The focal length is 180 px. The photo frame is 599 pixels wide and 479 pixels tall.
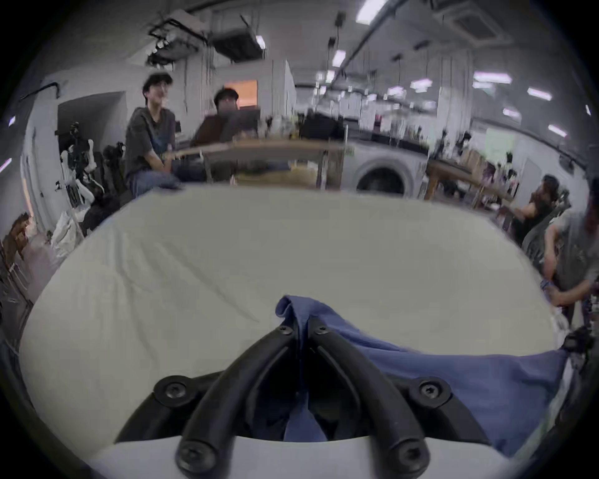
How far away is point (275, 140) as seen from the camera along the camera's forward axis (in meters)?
0.92

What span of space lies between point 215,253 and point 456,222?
946 millimetres

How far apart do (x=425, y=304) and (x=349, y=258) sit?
19.2 centimetres

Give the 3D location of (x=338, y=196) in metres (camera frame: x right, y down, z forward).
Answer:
(0.160, -0.180, 0.705)

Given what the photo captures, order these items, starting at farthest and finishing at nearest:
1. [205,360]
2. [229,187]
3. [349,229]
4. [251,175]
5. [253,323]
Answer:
[251,175], [229,187], [349,229], [253,323], [205,360]

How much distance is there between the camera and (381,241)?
0.45 meters

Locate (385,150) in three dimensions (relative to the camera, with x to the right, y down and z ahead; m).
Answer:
(0.507, -0.528, 0.883)

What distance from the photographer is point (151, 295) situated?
9.64 inches

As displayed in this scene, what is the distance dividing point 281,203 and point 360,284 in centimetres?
40.0

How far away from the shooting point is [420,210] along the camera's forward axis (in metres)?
0.67

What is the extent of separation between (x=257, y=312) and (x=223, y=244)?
0.667ft

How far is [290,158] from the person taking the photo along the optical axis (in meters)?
0.97

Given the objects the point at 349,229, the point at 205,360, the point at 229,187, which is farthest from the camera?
the point at 229,187

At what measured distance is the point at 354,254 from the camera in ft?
1.29

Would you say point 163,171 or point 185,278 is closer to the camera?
point 185,278

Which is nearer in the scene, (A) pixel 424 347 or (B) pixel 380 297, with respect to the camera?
(A) pixel 424 347

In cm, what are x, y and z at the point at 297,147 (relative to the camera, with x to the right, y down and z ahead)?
(-1.2, -45.9, 80.4)

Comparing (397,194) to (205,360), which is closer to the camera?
(205,360)

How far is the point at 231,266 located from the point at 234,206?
30.0cm

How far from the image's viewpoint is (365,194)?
0.76 metres

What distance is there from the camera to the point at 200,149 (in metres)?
0.75

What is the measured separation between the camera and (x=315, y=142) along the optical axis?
880mm

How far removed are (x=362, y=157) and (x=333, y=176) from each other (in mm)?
225
